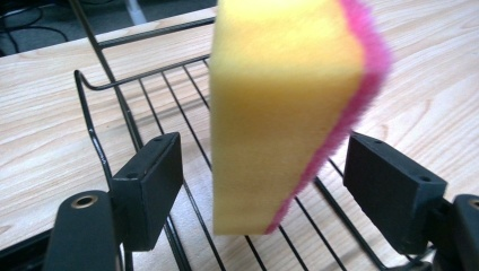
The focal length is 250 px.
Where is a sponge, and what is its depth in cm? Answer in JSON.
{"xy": [299, 62], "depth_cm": 4.1}
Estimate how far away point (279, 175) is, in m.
0.068
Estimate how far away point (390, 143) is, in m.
0.209
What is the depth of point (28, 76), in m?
0.223
